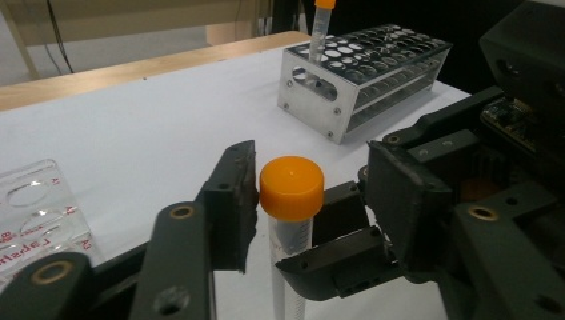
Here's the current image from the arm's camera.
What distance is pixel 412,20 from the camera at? 104.1cm.
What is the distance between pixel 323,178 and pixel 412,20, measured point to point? 116.8cm.
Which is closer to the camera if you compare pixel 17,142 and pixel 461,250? Pixel 461,250.
